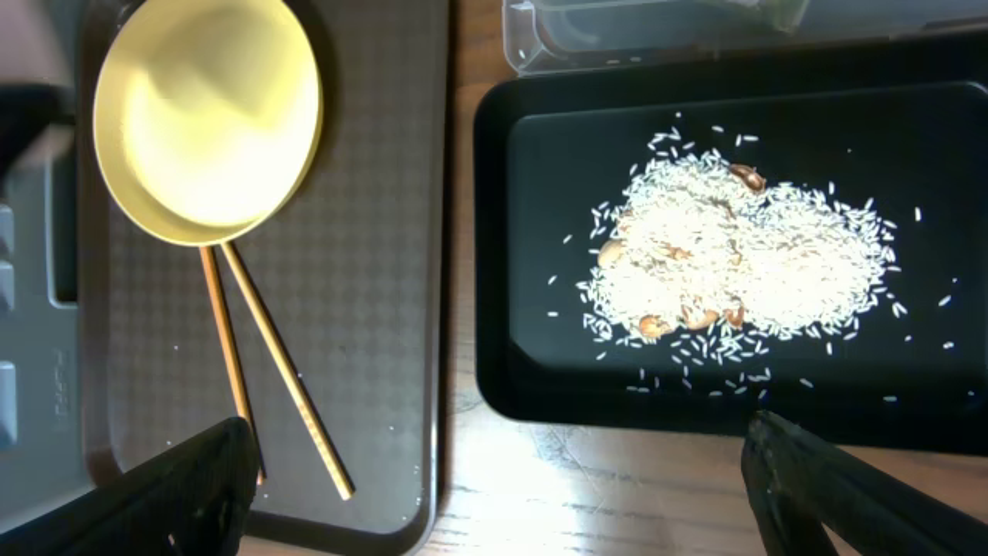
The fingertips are 0.216 m off the table.
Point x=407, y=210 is 0.000 m above the table.
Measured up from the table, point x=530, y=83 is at 0.031 m.
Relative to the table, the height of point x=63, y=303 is 0.028 m.
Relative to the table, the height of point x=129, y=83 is 0.021 m.
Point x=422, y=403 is 0.000 m above the table.
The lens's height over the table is 0.306 m.
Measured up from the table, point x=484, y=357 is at 0.028 m.
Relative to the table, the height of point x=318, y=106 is 0.017 m.
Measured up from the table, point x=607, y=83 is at 0.022 m.
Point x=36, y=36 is 0.040 m above the table.
